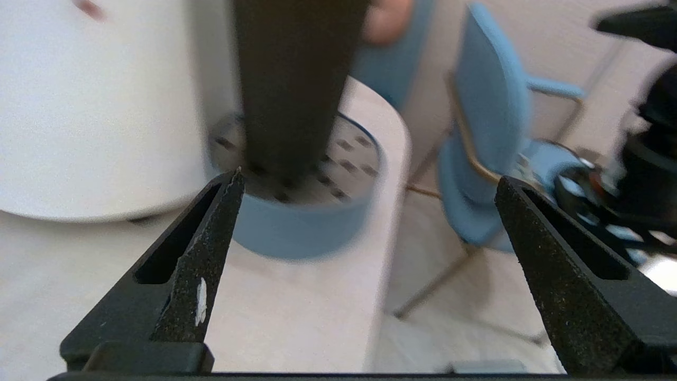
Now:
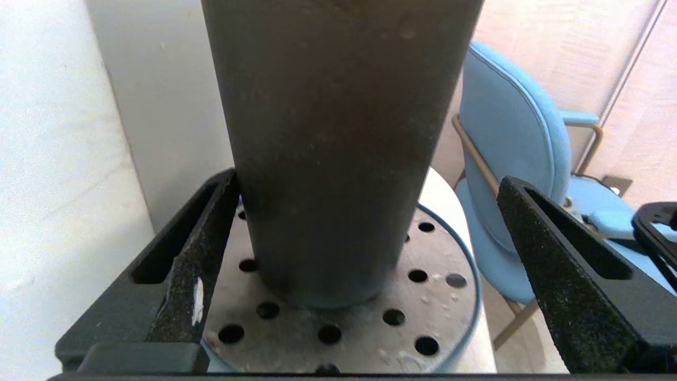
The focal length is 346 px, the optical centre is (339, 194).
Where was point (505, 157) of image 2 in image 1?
[478, 115]
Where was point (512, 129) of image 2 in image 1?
[486, 90]
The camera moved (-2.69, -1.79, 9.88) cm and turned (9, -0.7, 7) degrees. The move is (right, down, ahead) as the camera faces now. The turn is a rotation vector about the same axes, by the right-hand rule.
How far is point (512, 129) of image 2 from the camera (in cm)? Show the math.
In image 1: (486, 90)
Lens distortion: small
With the camera's turn undone = (486, 90) rotated by (-9, 0.7, -7) degrees = (475, 130)
Parallax in x = 475 - 512 = -37 px
Pixels from centre = 475 - 339 = 136 px
Depth = (focal length · move right - pixels from centre · move ahead) / parallax = (346 · (-2.69) - 136 · 9.88) / (-37) = (-930.74 - 1343.68) / (-37) = -2274.42 / (-37) = 61.5 cm
